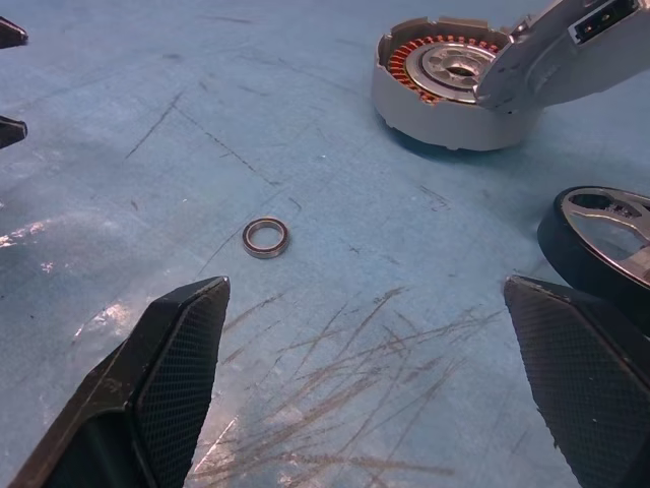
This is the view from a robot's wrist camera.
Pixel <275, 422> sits 14 centimeters from the camera.
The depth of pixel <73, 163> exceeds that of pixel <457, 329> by 5 centimeters.
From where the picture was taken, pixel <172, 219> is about 19 centimeters away.
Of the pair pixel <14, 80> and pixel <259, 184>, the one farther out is pixel <14, 80>.
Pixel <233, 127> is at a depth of 23 centimeters.
